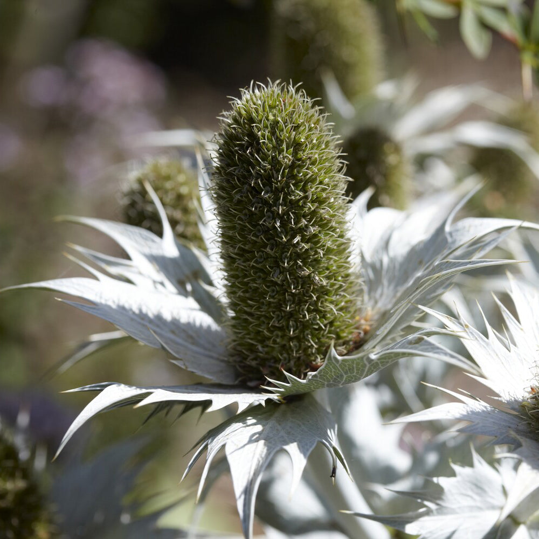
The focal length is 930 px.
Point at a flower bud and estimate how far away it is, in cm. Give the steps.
Location: (170, 197)
Endpoints: (136, 172), (202, 242)
Apparent size = √((202 − 136)² + (242 − 172)²) = 96 px
Actual size ≈ 1.7 cm
Distance = focal length × actual size ÷ apparent size = 930 × 1.7 ÷ 96 = 16.5 cm
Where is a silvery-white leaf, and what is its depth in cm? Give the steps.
Location: (153, 320)
Endpoints: (14, 287), (236, 375)
Apparent size = √((236 − 14)² + (375 − 287)²) = 239 px
Actual size ≈ 3.6 cm
Distance = focal length × actual size ÷ apparent size = 930 × 3.6 ÷ 239 = 14.0 cm
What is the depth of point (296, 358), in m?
0.138
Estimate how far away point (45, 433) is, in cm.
19.9
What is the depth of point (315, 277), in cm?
13.4
